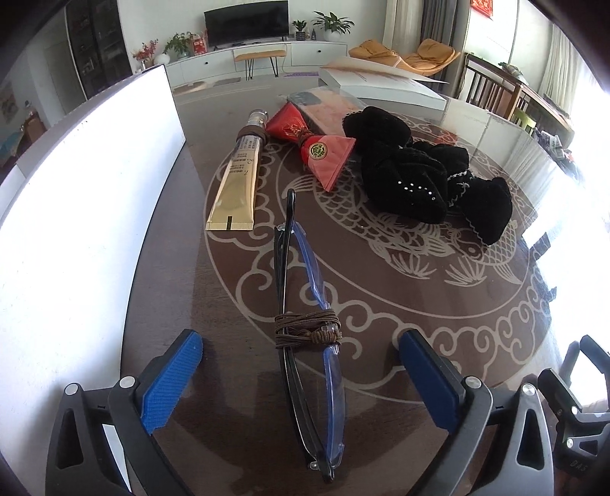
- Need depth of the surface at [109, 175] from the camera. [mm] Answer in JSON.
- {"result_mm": 101}
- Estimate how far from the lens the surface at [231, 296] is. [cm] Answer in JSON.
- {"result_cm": 12.7}
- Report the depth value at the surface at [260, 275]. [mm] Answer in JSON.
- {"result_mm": 134}
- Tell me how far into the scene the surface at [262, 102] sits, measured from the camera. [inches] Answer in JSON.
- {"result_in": 10.7}
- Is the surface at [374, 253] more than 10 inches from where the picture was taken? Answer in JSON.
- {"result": false}
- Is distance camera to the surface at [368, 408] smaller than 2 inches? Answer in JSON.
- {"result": false}
